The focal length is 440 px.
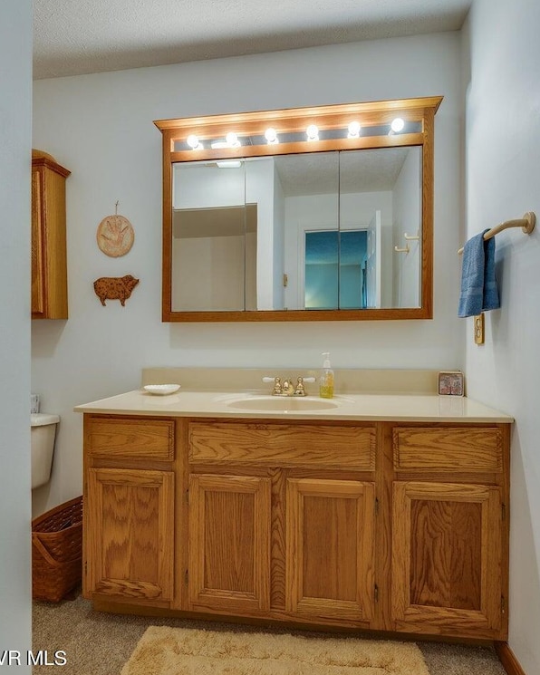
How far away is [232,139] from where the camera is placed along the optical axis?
2.15m

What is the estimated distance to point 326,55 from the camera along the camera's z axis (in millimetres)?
2122

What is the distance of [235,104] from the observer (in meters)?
2.20

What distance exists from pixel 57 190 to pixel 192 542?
1855 mm

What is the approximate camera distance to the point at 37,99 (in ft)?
7.79

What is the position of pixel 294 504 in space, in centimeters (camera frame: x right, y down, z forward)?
(9, 61, 161)

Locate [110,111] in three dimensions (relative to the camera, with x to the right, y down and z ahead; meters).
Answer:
(-0.85, -1.20, 2.31)

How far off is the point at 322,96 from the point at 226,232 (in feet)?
2.69

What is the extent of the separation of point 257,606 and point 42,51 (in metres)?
2.70

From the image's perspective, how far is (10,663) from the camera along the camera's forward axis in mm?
693

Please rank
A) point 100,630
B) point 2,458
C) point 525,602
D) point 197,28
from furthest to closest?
point 197,28, point 100,630, point 525,602, point 2,458

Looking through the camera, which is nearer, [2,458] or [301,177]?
[2,458]

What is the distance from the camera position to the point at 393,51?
2068mm

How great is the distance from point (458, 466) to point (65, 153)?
2.42m

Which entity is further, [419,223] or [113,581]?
[419,223]

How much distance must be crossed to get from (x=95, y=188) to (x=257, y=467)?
170 cm

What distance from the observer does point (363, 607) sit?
1.58 m

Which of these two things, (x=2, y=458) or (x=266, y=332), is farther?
(x=266, y=332)

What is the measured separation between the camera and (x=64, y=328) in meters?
2.36

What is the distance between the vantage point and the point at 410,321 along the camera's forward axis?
2.10 meters

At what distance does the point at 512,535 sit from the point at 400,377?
2.53 feet

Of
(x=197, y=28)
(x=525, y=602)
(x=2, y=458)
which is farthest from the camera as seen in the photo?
(x=197, y=28)

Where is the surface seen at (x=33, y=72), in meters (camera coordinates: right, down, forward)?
(-1.28, -1.44, 2.34)
